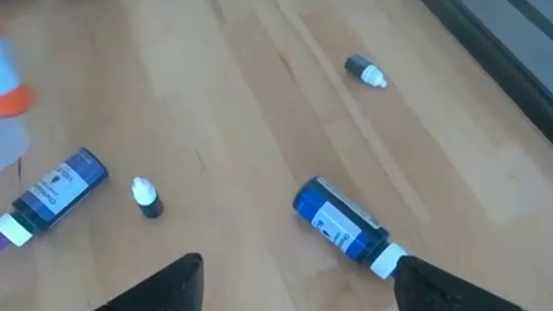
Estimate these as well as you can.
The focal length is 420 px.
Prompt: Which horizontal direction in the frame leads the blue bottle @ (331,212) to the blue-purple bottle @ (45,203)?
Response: Left

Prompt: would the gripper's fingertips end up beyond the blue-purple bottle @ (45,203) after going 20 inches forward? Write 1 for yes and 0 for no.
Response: 1

